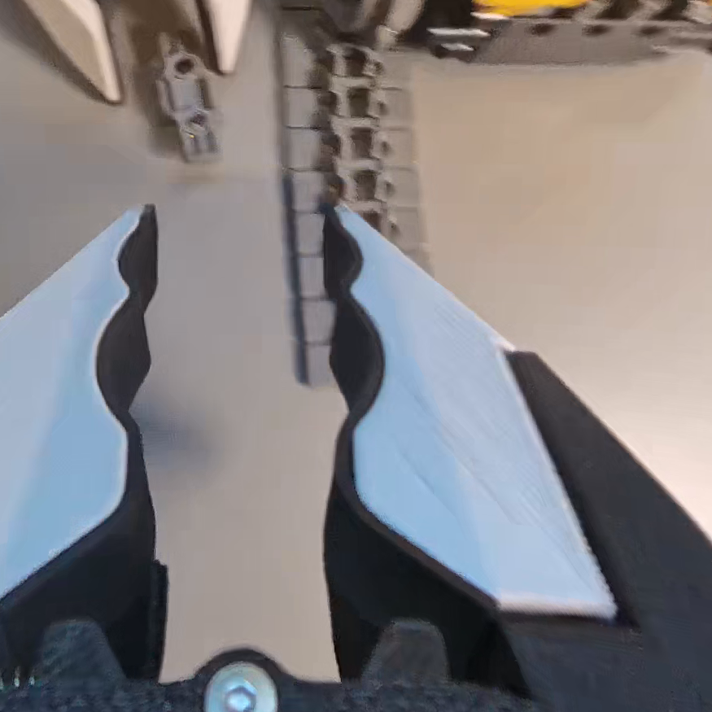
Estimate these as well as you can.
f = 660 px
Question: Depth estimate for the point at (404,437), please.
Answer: 8.4 cm

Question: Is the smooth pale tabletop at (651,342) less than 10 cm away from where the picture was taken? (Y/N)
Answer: N

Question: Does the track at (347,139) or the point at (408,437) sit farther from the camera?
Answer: The track at (347,139)

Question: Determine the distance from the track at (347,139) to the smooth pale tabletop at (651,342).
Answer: 10.9 cm

